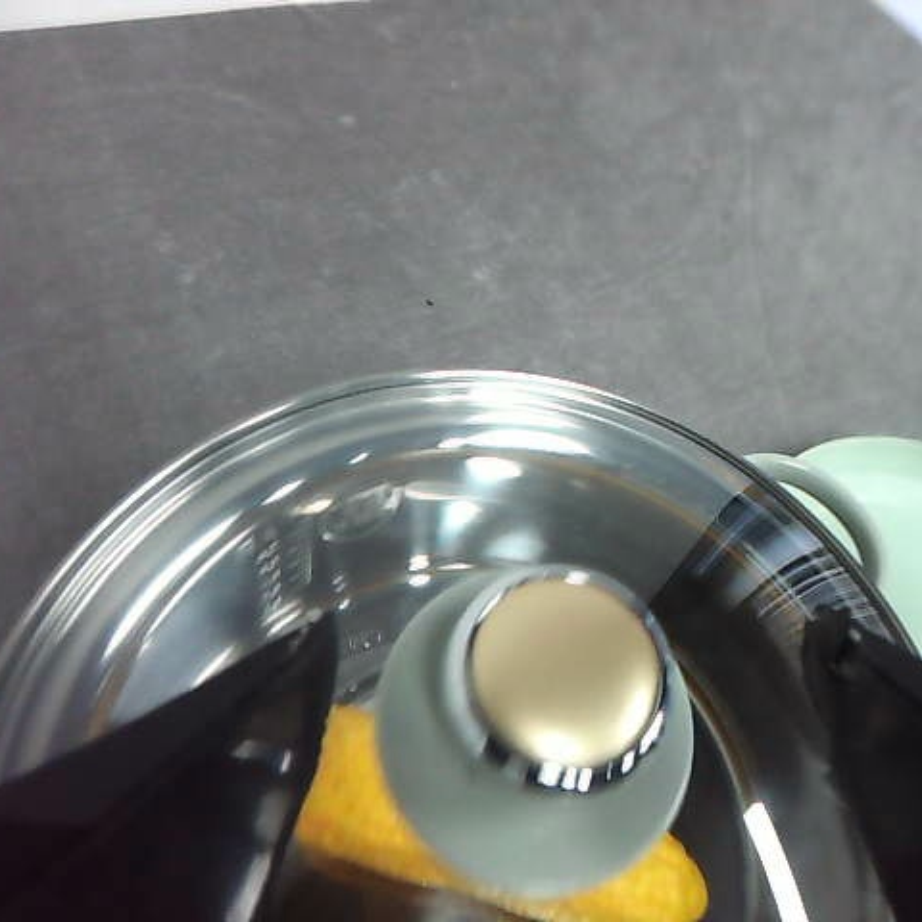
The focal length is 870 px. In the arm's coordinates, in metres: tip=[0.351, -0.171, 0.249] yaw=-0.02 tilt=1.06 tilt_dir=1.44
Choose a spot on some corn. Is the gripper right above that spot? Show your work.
Corn: pixel (352, 824)
Spot straight below the gripper: (529, 741)
Offset right in the image ≈ -0.033 m
Offset up in the image ≈ 0.011 m (measured in the arm's xy plane; from this camera angle, the point appears below the landing spot)
Image right, in the arm's axes = (cos(yaw), sin(yaw)) = (cos(-0.02), sin(-0.02)) = (1.000, -0.020)
Image up, in the arm's axes = (-sin(yaw), cos(yaw)) = (0.020, 1.000)
Move = offset right * image right + offset up * image up = -0.033 * (1.000, -0.020) + 0.011 * (0.020, 1.000) = (-0.033, 0.012) m
Target = tip + move = (0.351, -0.171) + (-0.033, 0.012) = (0.318, -0.159) m
Distance to move = sqrt((-0.033)^2 + 0.012^2) = 0.035 m
Lined up (within 0.02 m)? 0.035 >= 0.02, so no
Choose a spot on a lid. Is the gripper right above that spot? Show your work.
Lid: pixel (488, 509)
Spot straight below the gripper: (529, 741)
Offset right in the image ≈ -0.004 m
Offset up in the image ≈ 0.113 m
Image right, in the arm's axes = (cos(yaw), sin(yaw)) = (cos(-0.02), sin(-0.02)) = (1.000, -0.020)
Image up, in the arm's axes = (-sin(yaw), cos(yaw)) = (0.020, 1.000)
Move = offset right * image right + offset up * image up = -0.004 * (1.000, -0.020) + 0.113 * (0.020, 1.000) = (-0.002, 0.113) m
Target = tip + move = (0.351, -0.171) + (-0.002, 0.113) = (0.349, -0.058) m
Distance to move = sqrt((-0.002)^2 + 0.113^2) = 0.113 m
Lined up (within 0.02 m)? 0.113 >= 0.02, so no
